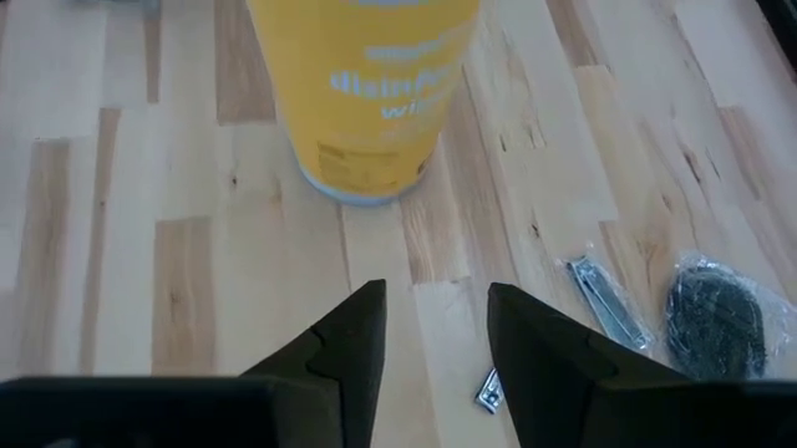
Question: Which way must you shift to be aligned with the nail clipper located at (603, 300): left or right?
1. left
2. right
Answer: 2. right

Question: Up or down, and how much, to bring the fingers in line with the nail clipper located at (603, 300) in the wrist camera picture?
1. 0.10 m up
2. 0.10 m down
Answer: 2. 0.10 m down

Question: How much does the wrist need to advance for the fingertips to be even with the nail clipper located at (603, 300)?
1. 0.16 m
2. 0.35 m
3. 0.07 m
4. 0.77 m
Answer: 1. 0.16 m

